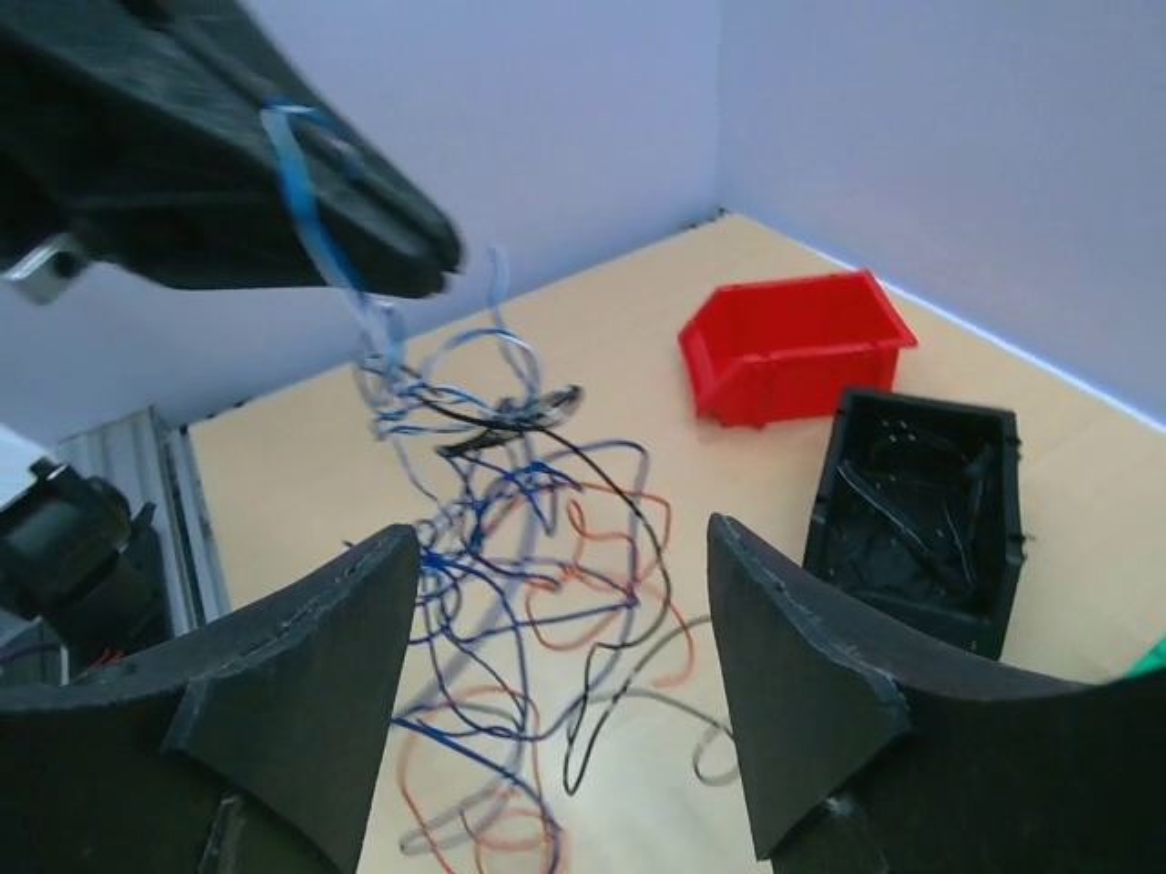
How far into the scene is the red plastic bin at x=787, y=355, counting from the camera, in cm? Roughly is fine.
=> roughly 57 cm
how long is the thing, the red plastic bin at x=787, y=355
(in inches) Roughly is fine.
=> roughly 7 in
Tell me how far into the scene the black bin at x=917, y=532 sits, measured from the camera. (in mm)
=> roughly 505 mm
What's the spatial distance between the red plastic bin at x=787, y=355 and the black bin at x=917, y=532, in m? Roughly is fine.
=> roughly 0.17 m
